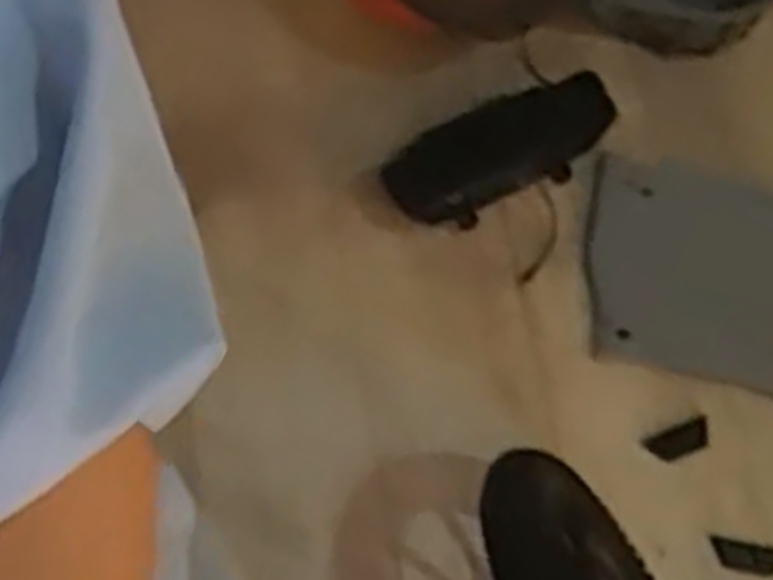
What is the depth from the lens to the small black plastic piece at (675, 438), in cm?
144.0
